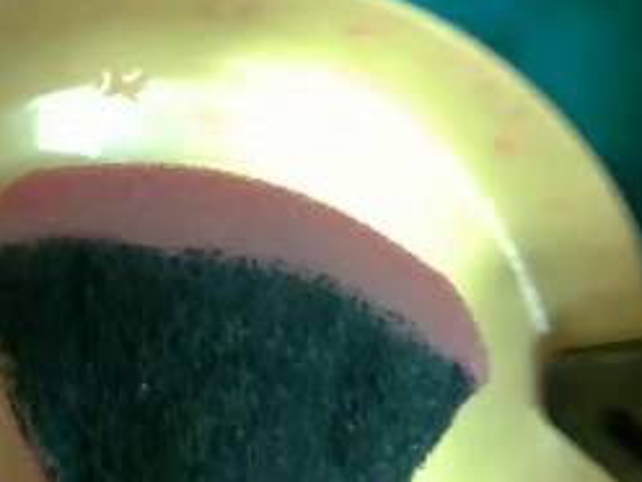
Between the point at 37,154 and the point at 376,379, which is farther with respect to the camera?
the point at 37,154

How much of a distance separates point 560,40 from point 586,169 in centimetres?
2.5

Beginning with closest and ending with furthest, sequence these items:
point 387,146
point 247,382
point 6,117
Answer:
point 247,382 < point 6,117 < point 387,146

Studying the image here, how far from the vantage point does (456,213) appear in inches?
6.17

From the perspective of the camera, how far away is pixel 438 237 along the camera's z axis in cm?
15.6

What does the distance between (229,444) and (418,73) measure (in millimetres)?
84

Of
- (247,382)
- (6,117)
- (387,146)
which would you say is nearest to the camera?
(247,382)

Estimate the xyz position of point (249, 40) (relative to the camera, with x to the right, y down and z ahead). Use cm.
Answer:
(-1.2, -3.1, 13.4)

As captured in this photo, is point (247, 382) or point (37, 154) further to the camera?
point (37, 154)

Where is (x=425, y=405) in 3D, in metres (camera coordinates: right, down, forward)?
(0.011, 0.017, 0.090)

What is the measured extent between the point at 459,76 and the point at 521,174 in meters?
0.02

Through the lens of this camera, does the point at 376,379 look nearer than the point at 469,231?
Yes

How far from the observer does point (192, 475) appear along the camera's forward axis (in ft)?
0.26

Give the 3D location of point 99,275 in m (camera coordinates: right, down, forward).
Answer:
(-0.022, 0.003, 0.080)

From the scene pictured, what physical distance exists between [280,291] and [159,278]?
0.01 m

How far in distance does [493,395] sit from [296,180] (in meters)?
0.06

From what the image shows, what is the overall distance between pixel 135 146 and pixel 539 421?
0.10 metres

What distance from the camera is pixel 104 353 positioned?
80 mm

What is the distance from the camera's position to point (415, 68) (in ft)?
0.48

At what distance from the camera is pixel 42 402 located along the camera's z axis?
80mm

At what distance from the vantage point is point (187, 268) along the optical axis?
0.08 m

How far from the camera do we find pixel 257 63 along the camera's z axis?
13.7 centimetres

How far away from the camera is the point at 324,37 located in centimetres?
13.8
